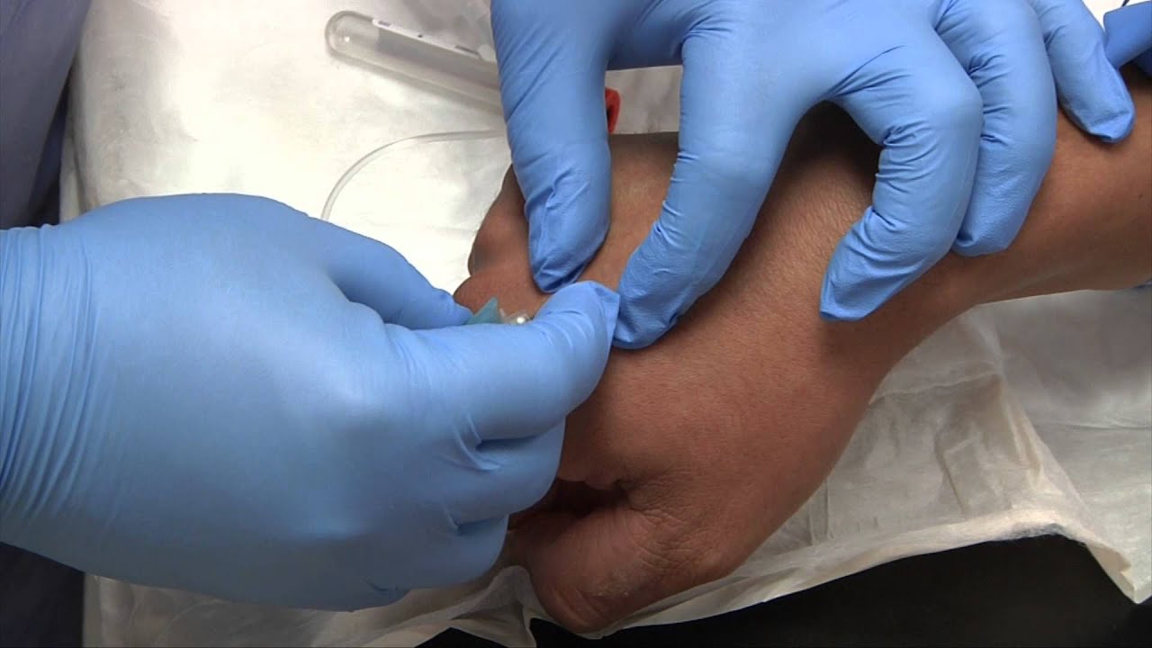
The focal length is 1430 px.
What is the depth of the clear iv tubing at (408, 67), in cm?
44.1
